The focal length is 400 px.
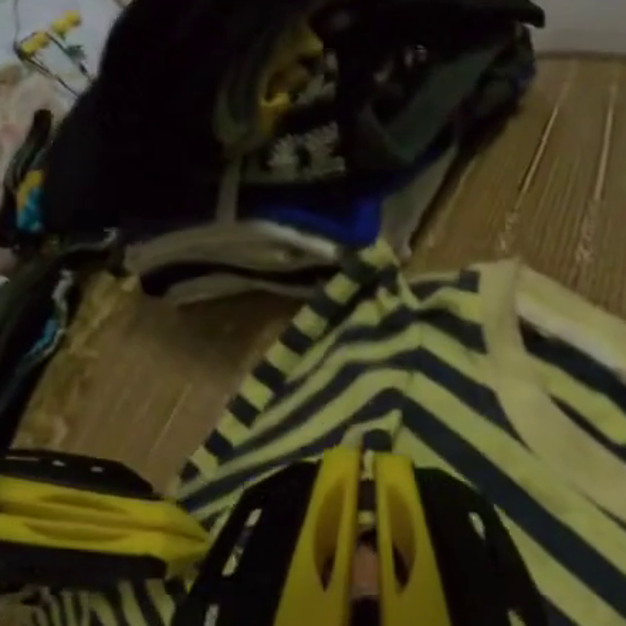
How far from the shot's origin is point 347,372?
0.332 meters

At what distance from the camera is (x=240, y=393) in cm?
38.2

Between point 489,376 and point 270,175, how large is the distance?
0.765 ft

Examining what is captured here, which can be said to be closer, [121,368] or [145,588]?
[145,588]

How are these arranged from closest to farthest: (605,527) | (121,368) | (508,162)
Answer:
1. (605,527)
2. (508,162)
3. (121,368)

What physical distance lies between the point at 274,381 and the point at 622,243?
34.5 centimetres

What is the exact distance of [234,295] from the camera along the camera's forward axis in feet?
1.776

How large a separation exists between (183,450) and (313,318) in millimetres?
200

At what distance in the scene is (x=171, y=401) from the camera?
0.477 m

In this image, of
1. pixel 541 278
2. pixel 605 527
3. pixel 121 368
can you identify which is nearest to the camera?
pixel 605 527

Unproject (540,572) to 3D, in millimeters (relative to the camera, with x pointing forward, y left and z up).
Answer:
(170, -133, -141)

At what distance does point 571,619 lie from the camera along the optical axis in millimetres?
143

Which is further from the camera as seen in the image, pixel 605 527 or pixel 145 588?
pixel 145 588

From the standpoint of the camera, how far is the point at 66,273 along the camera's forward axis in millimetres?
948

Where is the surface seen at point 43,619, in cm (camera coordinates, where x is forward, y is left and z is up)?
(37.4, 40.3, -37.0)

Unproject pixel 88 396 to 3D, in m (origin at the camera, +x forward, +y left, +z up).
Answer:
(0.632, 0.387, -0.114)

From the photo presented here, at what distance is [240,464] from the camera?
0.338 m

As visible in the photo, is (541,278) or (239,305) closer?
(541,278)

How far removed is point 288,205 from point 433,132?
0.138 meters

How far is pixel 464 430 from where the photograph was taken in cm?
25.4

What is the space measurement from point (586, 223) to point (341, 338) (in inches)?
10.20

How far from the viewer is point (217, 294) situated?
1.777 feet

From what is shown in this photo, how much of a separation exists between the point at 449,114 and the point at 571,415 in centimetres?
28.2
